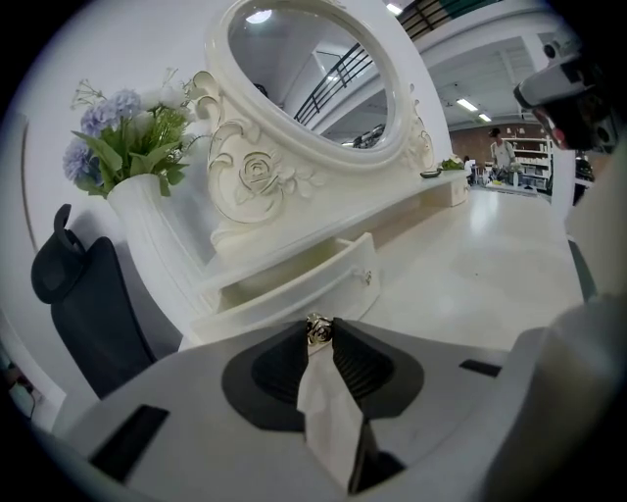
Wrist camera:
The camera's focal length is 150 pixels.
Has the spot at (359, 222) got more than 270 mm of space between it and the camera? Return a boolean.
False

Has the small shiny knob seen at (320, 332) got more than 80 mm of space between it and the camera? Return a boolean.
True

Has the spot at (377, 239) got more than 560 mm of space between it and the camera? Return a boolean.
False

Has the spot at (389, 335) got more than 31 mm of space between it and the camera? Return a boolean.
True

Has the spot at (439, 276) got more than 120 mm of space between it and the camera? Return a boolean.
True

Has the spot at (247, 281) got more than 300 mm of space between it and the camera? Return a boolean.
False

